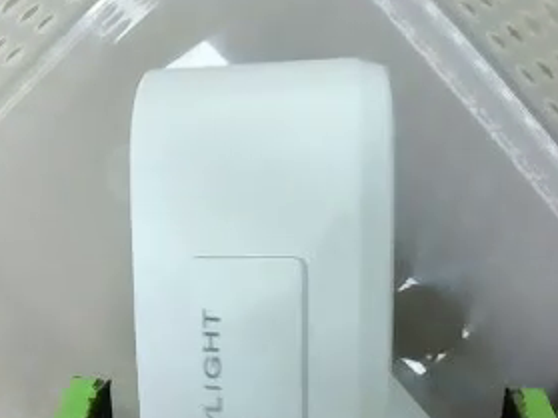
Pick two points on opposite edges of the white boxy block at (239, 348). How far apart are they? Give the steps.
Physical size ≈ 4.9 cm
Opposite edges: (135, 348), (391, 348)
Size in the image = 391 - 135 = 256 px
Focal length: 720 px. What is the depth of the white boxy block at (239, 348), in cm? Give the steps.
Depth = focal length * physical size / size in the image = 720 * 4.9 / 256 = 13.8 cm
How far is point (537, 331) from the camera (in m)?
0.203
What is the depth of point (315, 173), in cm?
13.1
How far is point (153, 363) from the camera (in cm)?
13.5
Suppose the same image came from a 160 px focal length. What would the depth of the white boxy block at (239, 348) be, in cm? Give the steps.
Depth = focal length * physical size / size in the image = 160 * 4.9 / 256 = 3.1 cm
